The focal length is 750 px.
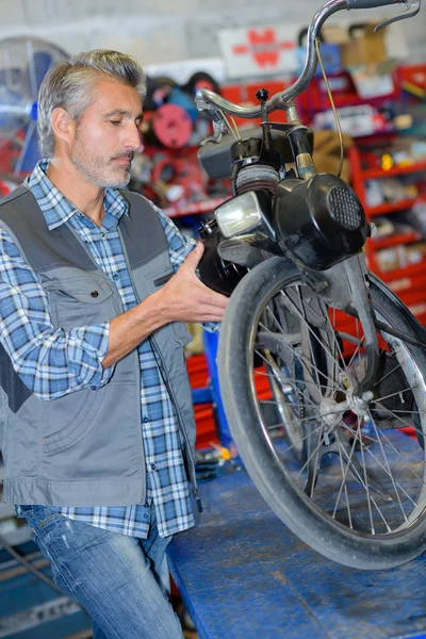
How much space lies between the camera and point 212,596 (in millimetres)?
1425

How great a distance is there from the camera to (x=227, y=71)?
4895 mm

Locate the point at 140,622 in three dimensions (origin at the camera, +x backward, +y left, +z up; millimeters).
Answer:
(-1521, 149, -617)

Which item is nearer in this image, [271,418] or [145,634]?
[145,634]

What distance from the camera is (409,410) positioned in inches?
63.5

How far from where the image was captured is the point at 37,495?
1568 millimetres

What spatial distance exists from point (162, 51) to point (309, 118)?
1053 millimetres

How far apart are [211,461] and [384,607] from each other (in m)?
1.13

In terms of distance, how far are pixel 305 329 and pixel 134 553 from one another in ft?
1.94

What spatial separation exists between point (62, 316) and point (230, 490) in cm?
78

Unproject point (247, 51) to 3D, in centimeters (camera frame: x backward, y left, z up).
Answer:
(-500, -23, 179)

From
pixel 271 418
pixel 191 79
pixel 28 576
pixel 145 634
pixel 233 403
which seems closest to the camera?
pixel 233 403

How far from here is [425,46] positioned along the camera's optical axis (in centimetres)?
559

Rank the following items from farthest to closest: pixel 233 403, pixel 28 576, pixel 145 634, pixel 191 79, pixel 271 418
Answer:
pixel 191 79 > pixel 28 576 > pixel 271 418 > pixel 145 634 > pixel 233 403

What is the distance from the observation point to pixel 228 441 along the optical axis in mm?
2479

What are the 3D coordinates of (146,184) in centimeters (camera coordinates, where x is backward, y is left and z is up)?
(-426, 38, 77)

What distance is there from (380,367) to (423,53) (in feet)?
15.5

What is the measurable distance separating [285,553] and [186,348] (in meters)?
2.70

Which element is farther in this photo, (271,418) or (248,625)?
(271,418)

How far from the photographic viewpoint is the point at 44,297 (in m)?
1.55

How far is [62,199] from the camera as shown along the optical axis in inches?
66.1

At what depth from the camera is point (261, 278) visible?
1340 mm
